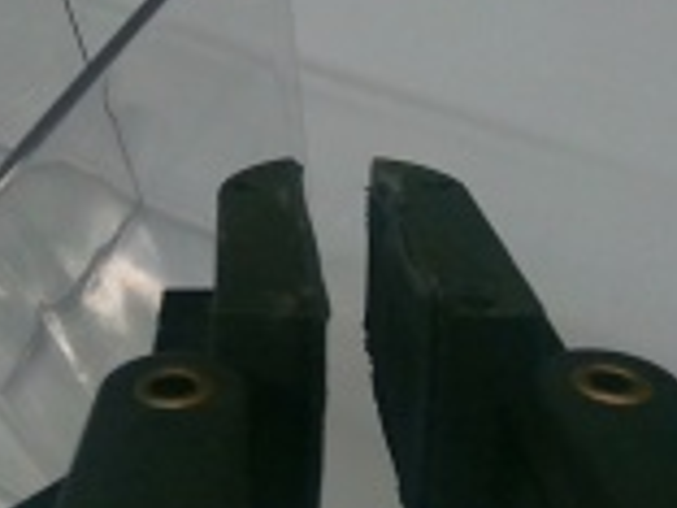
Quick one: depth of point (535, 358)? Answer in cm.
Estimated at 7.7 cm.
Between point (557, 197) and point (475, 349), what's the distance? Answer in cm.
Roughly 10.7 cm in a straight line.
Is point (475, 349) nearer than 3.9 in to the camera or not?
Yes.
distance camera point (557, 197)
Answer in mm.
Around 178 mm.
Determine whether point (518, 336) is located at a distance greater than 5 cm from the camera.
Yes.
